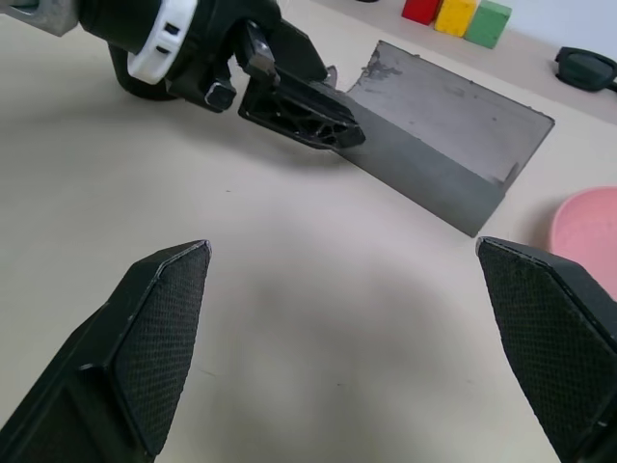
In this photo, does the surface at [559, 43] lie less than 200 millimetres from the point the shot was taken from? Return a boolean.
false
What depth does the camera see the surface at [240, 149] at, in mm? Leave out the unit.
245
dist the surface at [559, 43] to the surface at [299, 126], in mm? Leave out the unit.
519
